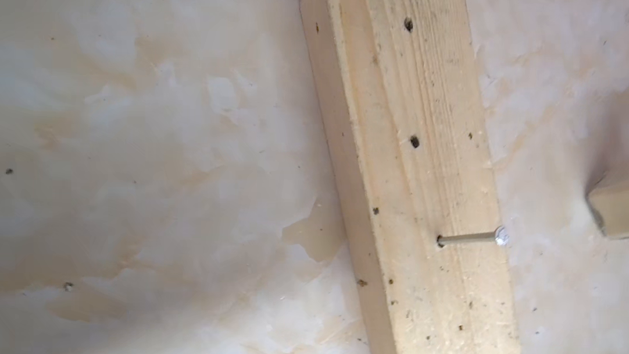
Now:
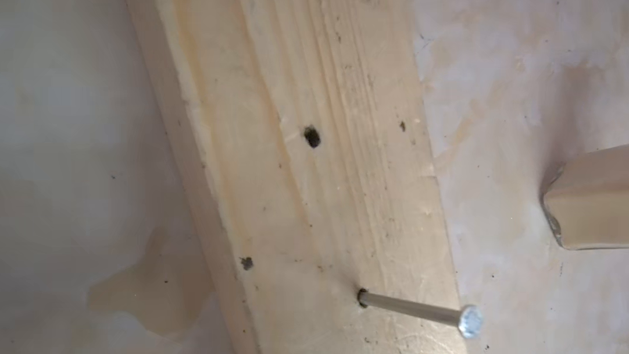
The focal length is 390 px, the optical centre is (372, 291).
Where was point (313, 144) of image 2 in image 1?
[415, 145]
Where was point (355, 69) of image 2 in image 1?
[441, 102]
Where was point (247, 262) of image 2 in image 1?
[376, 211]
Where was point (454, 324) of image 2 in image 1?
[494, 242]
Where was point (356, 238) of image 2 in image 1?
[437, 203]
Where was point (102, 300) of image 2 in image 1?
[288, 236]
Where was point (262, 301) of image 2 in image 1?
[382, 233]
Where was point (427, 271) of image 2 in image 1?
[484, 230]
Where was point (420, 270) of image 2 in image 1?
[479, 228]
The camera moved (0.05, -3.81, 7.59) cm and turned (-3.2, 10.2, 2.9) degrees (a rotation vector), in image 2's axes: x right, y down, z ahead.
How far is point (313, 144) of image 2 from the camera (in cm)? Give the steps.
Same point in image 1: (415, 145)
Lens distortion: small, but non-square pixels can throw off triangulation
Estimated depth ≈ 11.3 cm
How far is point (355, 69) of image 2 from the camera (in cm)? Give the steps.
Same point in image 1: (441, 102)
Lens distortion: small, but non-square pixels can throw off triangulation
Estimated depth ≈ 11.9 cm
